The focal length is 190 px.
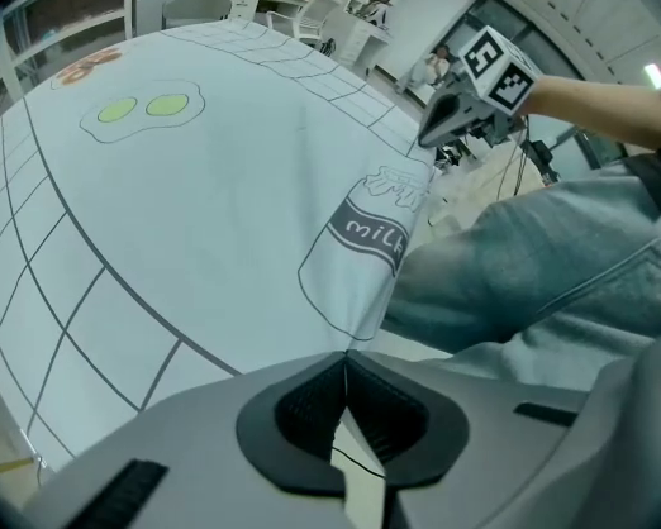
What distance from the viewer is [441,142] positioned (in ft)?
0.762

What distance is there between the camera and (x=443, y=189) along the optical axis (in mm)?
1608

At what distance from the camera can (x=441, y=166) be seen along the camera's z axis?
1.588 metres

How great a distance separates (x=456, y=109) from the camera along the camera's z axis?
0.612 ft

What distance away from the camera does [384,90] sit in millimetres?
2189
